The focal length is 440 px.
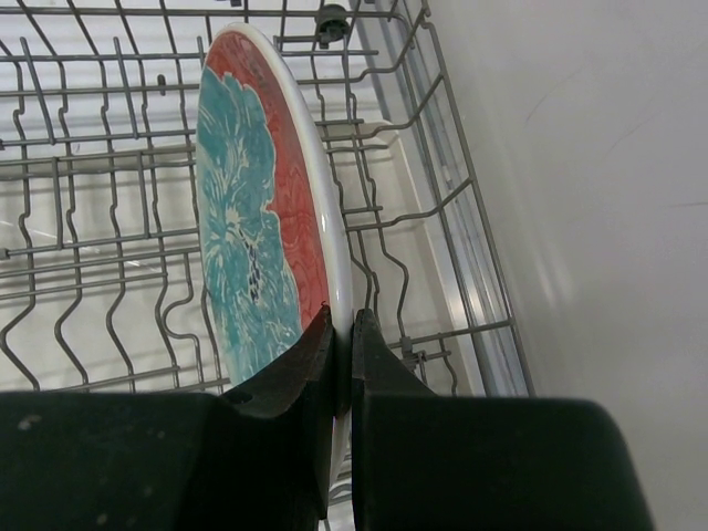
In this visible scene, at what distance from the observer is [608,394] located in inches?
13.61

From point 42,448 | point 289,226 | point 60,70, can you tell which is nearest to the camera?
point 42,448

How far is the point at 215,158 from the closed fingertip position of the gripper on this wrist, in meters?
0.159

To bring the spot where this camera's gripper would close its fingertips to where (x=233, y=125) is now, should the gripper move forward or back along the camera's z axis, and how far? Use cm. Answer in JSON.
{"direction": "forward", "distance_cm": 7.6}

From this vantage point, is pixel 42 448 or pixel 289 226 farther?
pixel 289 226

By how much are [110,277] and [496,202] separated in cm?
35.7

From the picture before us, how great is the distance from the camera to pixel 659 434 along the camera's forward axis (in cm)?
30.5

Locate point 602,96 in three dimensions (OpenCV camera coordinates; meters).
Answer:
(0.168, -0.117, 0.302)

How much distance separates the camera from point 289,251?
0.644 ft

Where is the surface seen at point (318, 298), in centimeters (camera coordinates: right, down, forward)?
(-1.8, 1.4, 17.1)

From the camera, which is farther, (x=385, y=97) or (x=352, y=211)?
(x=385, y=97)

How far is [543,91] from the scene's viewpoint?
1.166ft

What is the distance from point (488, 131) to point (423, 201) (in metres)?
0.124

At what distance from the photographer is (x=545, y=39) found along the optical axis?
343mm

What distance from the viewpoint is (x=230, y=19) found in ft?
1.254

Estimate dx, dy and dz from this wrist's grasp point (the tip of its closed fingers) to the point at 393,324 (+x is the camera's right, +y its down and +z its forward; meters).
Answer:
(0.030, 0.032, 0.207)

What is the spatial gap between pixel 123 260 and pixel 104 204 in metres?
0.048

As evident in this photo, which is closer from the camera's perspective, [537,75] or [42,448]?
[42,448]

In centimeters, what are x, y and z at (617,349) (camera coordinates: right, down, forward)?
(19.4, 6.6, 32.8)

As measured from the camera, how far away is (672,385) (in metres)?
0.290

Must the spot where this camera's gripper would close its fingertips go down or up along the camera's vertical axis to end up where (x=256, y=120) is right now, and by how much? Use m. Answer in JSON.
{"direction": "up", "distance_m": 0.085}

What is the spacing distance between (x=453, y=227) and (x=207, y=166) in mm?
203

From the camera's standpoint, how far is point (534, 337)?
423 mm

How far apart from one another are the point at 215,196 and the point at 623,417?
0.345 meters

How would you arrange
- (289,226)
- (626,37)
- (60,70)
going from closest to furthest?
1. (289,226)
2. (626,37)
3. (60,70)

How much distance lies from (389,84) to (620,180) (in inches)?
8.23

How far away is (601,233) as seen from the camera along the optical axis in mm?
325
